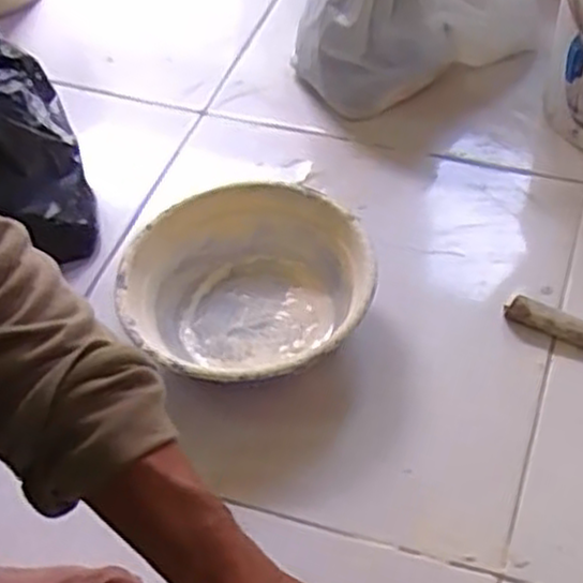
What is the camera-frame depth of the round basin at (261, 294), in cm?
65.3
